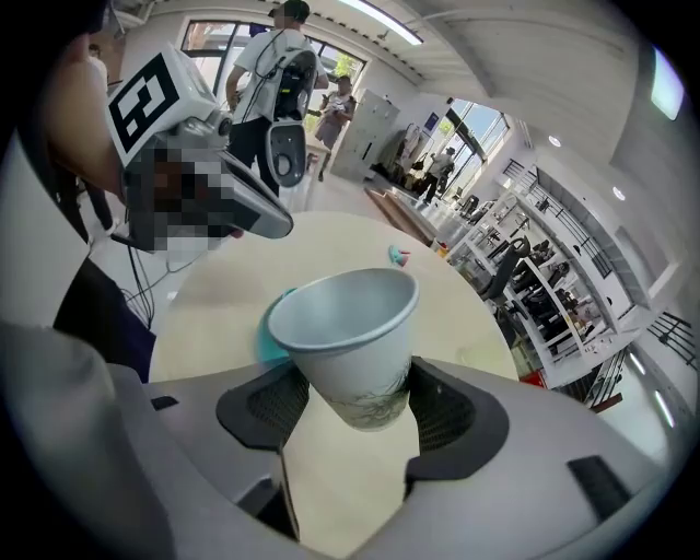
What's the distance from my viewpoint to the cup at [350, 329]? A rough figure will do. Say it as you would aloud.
ten centimetres

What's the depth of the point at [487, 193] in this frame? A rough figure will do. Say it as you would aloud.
five hundred forty centimetres

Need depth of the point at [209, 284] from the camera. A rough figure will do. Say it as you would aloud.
twenty-two centimetres

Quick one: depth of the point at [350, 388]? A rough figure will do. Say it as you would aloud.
seven centimetres

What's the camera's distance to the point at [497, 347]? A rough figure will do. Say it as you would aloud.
thirty centimetres

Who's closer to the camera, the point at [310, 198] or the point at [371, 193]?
the point at [310, 198]

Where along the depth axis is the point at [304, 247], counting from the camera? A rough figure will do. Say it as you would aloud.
thirty-seven centimetres

